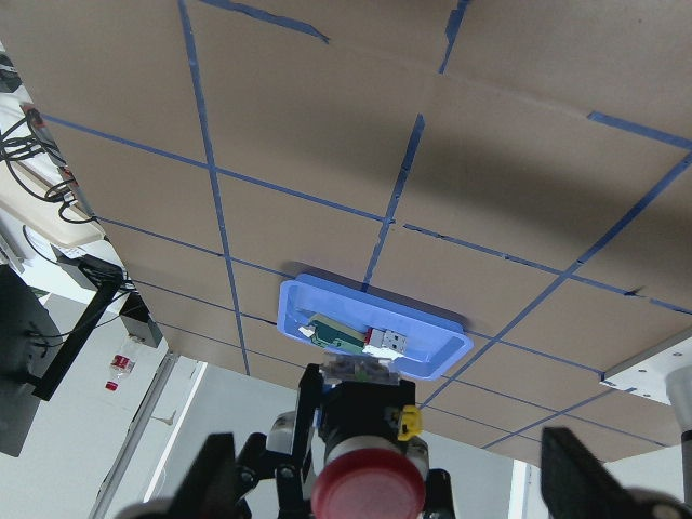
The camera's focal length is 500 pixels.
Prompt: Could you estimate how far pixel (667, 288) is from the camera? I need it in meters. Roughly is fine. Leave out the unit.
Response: 0.61

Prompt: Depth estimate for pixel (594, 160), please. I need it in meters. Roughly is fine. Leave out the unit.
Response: 0.48

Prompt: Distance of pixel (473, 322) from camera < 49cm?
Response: no

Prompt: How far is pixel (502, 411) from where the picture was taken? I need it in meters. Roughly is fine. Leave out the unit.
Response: 1.14

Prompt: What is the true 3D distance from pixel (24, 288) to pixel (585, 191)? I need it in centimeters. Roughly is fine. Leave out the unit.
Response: 116

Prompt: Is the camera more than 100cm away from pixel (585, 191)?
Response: no

